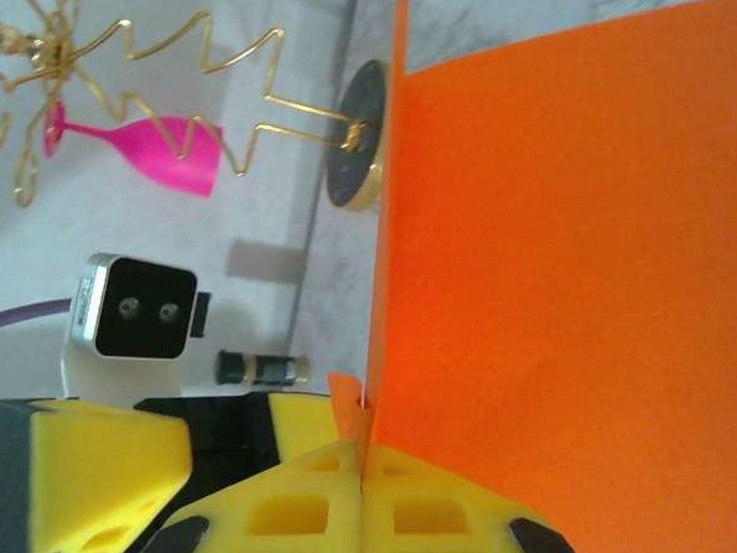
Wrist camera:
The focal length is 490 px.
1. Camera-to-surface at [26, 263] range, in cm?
58.7 cm
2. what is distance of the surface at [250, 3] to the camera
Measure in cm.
65.7 cm
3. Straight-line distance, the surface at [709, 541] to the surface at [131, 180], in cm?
65.9 cm
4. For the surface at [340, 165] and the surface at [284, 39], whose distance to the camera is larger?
the surface at [284, 39]
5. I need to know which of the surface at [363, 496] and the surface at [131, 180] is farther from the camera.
the surface at [131, 180]
